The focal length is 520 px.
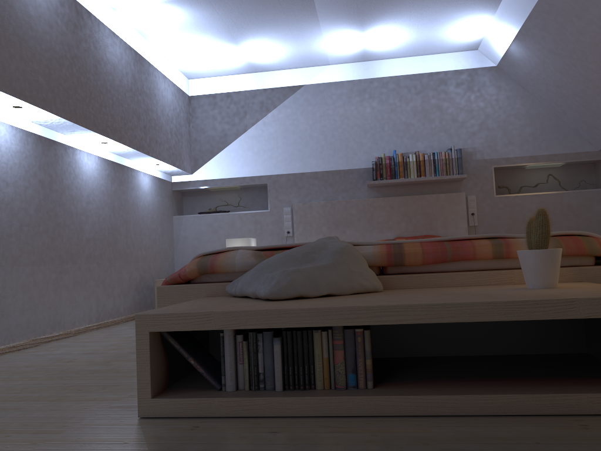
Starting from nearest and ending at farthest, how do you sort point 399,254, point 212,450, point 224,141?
point 212,450 → point 399,254 → point 224,141

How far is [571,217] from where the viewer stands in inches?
191

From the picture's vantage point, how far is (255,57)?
496cm

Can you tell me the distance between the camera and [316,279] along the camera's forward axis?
6.06ft

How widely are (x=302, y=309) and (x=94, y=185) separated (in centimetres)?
294

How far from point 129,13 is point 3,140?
1.56 metres

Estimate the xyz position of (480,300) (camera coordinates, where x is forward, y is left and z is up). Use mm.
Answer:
(1453, -502, -209)

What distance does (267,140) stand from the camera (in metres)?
5.31

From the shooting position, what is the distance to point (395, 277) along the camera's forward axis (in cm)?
208

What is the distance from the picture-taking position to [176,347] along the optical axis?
63.5 inches

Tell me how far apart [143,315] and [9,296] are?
6.01 ft

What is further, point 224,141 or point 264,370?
point 224,141

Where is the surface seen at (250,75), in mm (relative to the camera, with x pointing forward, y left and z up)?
(5379, 513, 1550)

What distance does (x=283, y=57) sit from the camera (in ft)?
16.4

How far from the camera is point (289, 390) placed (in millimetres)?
1549

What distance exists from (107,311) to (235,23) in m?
2.51

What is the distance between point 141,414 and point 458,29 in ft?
13.8

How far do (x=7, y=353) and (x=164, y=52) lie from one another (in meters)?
2.97

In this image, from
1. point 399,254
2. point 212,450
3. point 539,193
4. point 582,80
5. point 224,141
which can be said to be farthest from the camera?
point 224,141

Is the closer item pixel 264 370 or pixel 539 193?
pixel 264 370

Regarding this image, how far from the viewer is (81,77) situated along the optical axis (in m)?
3.41

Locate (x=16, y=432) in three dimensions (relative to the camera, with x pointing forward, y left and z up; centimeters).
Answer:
(146, 80, -58)

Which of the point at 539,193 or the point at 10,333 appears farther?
the point at 539,193
